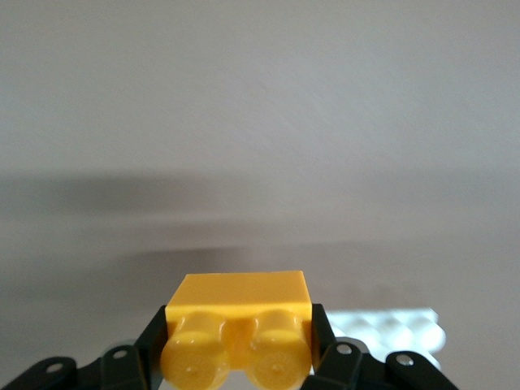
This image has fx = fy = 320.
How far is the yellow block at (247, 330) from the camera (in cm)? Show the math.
Physical span ~ 6.0 cm
Endpoints: (168, 330), (309, 330)
Span in the image = 309 - 168 = 141 px
Depth = focal length * physical span / span in the image = 320 * 6.0 / 141 = 13.6 cm
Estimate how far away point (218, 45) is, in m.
0.235
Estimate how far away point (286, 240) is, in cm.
26.7
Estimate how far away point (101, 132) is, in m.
0.232
